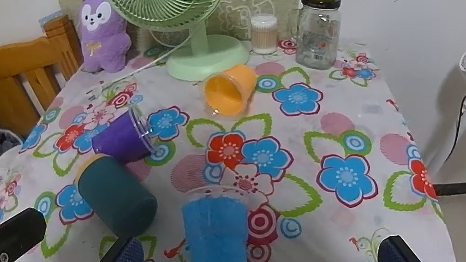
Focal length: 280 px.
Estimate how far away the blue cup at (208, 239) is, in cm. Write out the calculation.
Actual size ~ 6.0 cm
Opposite edges: (185, 239), (247, 239)
Size in pixels = 247 - 185 = 62 px
Distance = focal length * actual size / size in pixels = 280 * 6.0 / 62 = 27.1 cm
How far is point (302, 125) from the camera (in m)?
0.426
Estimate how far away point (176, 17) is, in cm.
39.9
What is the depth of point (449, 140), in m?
0.719
